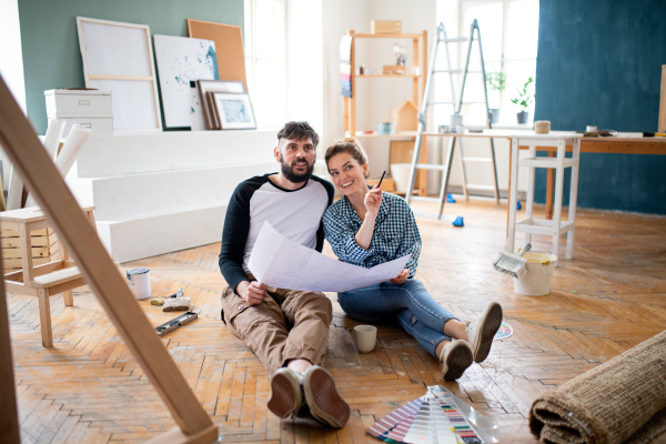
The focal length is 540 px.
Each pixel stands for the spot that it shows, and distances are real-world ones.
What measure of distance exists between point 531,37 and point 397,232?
4.93 meters

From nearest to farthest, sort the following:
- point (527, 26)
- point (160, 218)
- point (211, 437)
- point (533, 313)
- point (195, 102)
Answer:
1. point (211, 437)
2. point (533, 313)
3. point (160, 218)
4. point (195, 102)
5. point (527, 26)

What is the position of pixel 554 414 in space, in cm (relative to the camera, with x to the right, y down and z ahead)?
(65, 56, 159)

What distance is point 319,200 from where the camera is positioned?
2488 millimetres

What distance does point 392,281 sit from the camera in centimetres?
229

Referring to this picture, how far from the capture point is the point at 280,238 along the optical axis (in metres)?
1.88

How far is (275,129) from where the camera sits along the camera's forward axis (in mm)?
5602

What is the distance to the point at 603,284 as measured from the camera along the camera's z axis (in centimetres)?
319

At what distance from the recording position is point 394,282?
229 centimetres

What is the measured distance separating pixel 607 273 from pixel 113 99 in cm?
398

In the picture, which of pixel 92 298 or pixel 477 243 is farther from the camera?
pixel 477 243

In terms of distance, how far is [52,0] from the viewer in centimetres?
420

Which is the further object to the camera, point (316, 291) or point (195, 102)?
point (195, 102)

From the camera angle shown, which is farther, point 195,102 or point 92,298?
point 195,102

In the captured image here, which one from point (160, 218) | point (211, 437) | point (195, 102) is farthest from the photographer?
point (195, 102)

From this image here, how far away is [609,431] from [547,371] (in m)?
0.61

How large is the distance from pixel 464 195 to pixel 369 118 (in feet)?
5.85

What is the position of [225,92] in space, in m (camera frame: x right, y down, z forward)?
(-1.07, -1.29, 5.43)

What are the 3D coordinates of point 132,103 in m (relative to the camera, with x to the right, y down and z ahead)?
(-1.73, -1.02, 4.71)

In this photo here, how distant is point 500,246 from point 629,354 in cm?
235

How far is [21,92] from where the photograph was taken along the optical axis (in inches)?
163

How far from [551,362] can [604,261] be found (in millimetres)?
1871

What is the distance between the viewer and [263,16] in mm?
6590
